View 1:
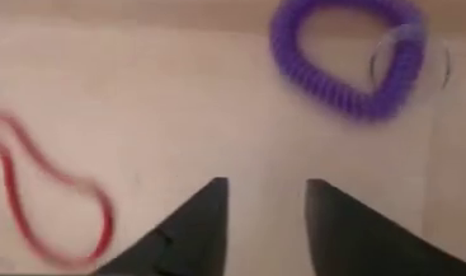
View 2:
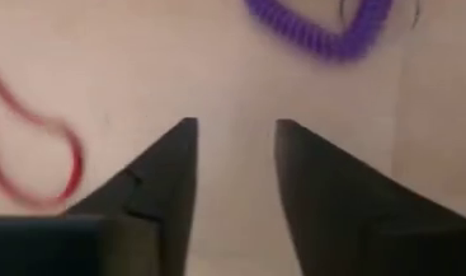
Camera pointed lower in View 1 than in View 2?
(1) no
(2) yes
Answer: (1) no
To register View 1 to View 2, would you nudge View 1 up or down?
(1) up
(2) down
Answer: (1) up
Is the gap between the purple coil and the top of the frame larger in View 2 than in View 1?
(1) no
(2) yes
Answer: (1) no
